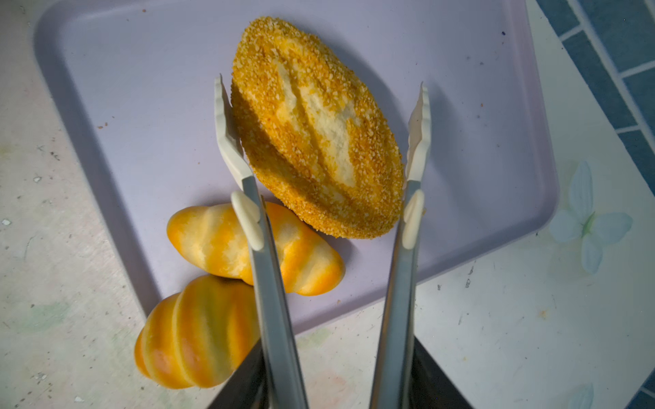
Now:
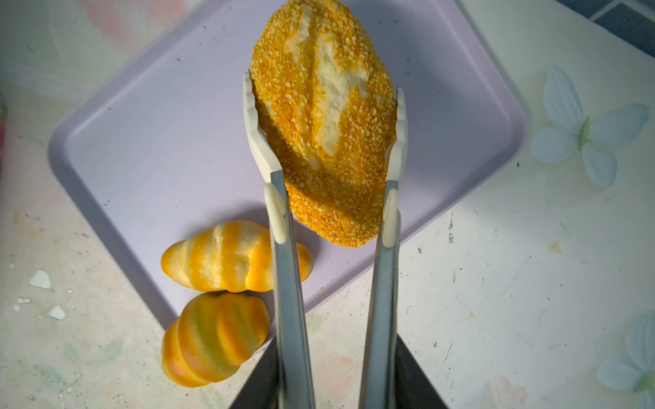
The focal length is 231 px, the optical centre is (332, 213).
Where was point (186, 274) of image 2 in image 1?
[202, 250]
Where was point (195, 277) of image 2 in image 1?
[215, 257]
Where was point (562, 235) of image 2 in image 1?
[550, 305]
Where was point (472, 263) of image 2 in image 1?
[478, 312]
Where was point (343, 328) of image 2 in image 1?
[347, 346]
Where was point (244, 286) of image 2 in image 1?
hidden
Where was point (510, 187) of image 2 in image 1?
[525, 252]
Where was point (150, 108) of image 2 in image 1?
[202, 35]
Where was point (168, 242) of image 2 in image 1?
[176, 205]
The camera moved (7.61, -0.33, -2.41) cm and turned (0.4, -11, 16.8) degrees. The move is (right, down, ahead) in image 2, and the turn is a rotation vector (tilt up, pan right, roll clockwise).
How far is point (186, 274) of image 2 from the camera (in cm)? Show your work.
In image 1: (202, 250)
Lens distortion: small
With the camera's turn undone = (202, 250) rotated by (-0.4, 11, -16.8) degrees = (269, 276)
Disparity in x = 269 - 186 = 83 px
Pixels from centre = 269 - 332 = -63 px
Depth = (focal length * move right - pixels from centre * move ahead) / disparity = (231 * 7.61 - (-63) * (-2.41)) / 83 = (1757.91 - 151.83) / 83 = 1606.08 / 83 = 19.4 cm
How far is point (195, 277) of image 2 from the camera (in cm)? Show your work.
In image 1: (215, 257)
Lens distortion: small
With the camera's turn undone = (215, 257) rotated by (-0.4, 11, -16.8) degrees = (282, 279)
Disparity in x = 282 - 195 = 87 px
Pixels from centre = 282 - 332 = -50 px
Depth = (focal length * move right - pixels from centre * move ahead) / disparity = (231 * 7.61 - (-50) * (-2.41)) / 87 = (1757.91 - 120.5) / 87 = 1637.41 / 87 = 18.8 cm
